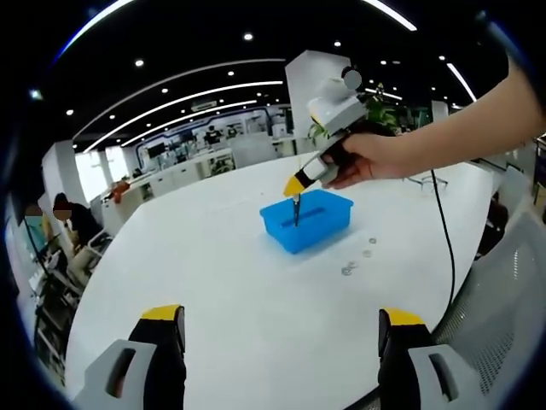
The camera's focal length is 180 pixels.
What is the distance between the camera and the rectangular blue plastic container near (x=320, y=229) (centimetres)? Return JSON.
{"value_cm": 33.2}
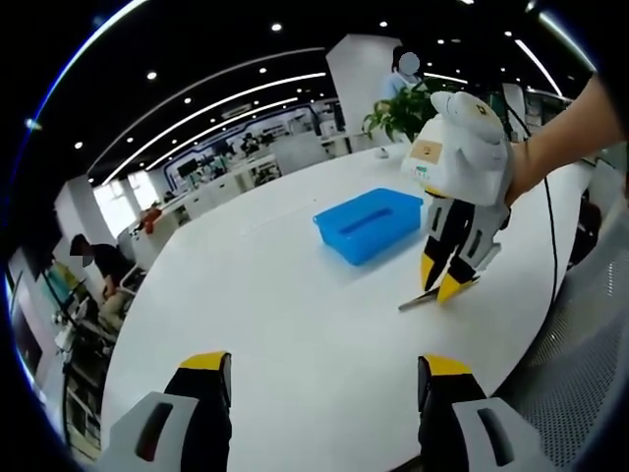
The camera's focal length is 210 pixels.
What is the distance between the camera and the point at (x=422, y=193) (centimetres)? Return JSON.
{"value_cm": 46.8}
